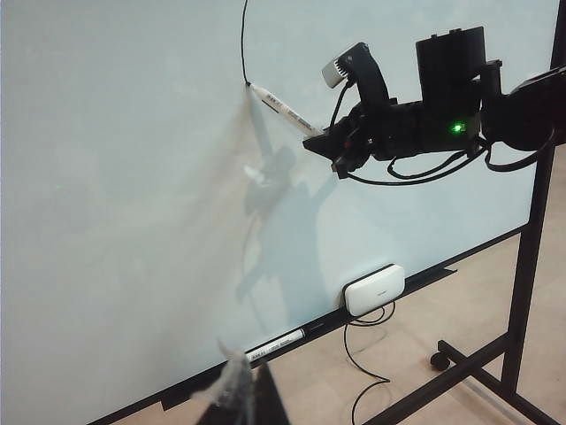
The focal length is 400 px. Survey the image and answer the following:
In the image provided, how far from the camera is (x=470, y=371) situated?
1039 mm

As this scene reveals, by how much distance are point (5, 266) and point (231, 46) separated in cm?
37.1

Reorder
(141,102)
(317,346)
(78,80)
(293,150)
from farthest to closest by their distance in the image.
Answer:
(317,346), (293,150), (141,102), (78,80)

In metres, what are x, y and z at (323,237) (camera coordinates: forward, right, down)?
(0.669, 0.054, 0.040)

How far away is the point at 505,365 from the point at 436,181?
2.406 feet

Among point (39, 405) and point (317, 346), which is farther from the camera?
point (317, 346)

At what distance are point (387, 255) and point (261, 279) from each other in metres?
0.261

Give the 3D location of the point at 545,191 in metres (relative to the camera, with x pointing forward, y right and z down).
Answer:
(0.924, 0.583, -0.050)

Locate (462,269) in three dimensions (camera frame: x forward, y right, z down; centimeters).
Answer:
(194.8, 82.8, 27.0)

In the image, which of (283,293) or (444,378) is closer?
(283,293)

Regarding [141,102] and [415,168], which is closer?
[141,102]

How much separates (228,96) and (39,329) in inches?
14.76

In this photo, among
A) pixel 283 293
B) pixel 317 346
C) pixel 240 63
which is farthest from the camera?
pixel 317 346

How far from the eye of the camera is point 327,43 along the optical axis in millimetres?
564

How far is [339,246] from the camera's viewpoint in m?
0.692

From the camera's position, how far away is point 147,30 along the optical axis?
45.4cm

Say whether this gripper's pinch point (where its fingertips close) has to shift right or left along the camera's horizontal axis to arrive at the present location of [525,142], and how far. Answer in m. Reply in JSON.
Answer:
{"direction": "right", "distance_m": 0.223}

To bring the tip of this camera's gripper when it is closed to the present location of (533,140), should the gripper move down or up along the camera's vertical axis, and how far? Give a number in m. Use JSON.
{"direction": "up", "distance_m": 0.103}

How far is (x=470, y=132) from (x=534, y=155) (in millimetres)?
59

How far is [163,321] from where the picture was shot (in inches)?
22.67

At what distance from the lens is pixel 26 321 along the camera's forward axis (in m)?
0.488

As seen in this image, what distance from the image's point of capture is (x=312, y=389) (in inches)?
55.56

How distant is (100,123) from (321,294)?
1.445 feet

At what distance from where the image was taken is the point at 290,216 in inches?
24.57

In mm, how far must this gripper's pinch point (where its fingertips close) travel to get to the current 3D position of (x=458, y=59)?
371

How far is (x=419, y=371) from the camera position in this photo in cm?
142.5

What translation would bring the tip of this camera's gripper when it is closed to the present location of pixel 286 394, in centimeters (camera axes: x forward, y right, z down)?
(131.0, -0.4, 59.2)
